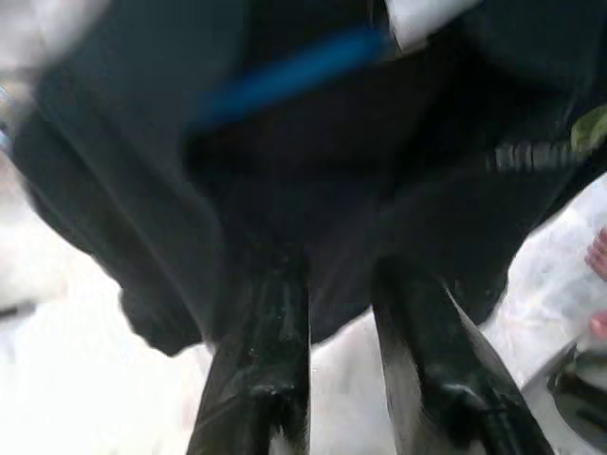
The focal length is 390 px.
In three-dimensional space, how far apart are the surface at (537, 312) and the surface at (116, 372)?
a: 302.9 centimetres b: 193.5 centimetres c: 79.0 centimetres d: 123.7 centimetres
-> c: 79.0 centimetres
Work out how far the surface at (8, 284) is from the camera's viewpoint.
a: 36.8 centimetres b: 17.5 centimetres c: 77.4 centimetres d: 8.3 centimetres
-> c: 77.4 centimetres
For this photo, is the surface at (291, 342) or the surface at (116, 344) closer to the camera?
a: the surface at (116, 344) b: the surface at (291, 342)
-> b: the surface at (291, 342)
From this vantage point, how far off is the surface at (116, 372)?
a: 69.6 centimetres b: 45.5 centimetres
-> a: 69.6 centimetres
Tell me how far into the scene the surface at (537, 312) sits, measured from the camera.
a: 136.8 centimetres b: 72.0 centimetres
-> b: 72.0 centimetres
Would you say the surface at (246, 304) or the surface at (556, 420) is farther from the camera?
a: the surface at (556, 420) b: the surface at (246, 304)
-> a: the surface at (556, 420)
